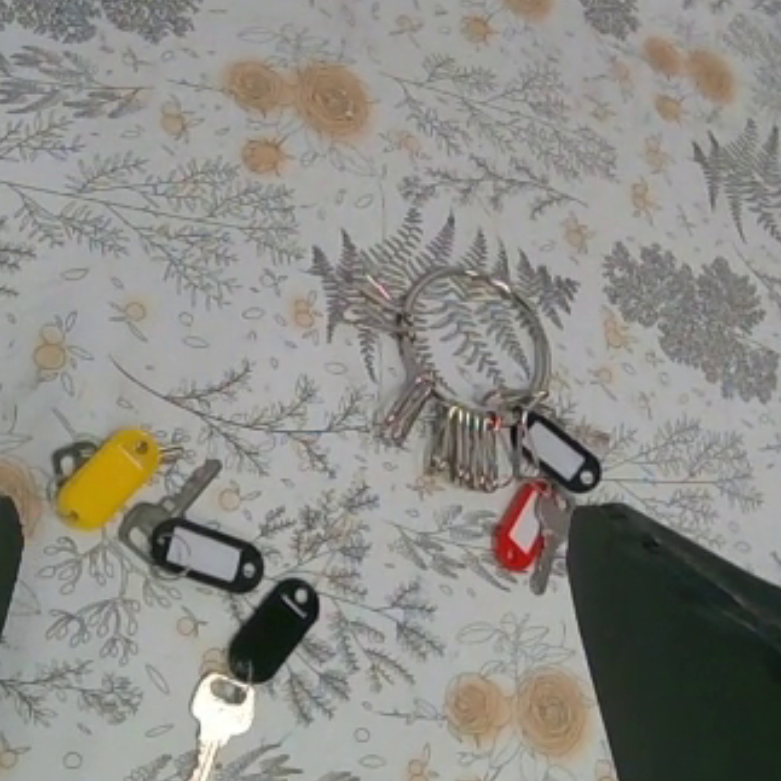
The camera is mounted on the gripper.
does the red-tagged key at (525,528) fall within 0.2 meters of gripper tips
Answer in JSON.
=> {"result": false}
